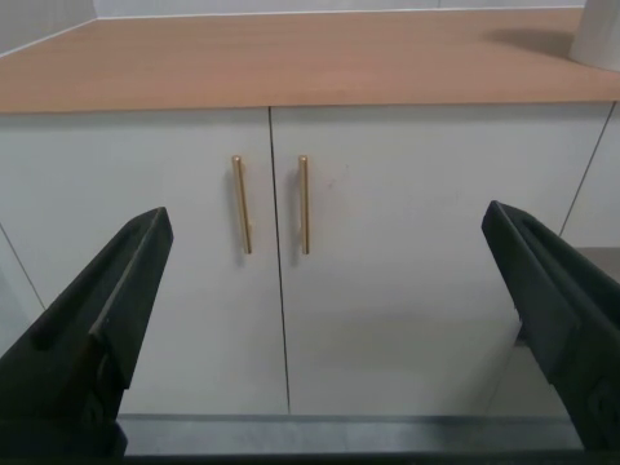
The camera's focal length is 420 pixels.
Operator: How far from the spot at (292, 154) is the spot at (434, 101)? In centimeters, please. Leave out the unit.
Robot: 15.8
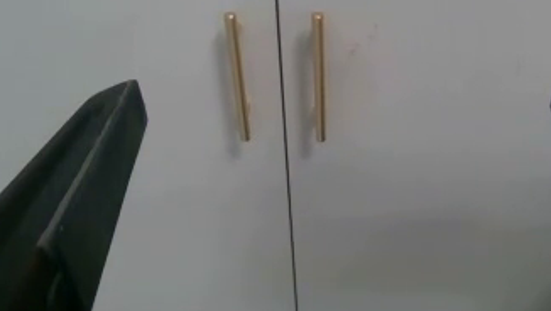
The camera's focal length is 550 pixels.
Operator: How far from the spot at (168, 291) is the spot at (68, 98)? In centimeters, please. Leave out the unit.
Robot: 31.1
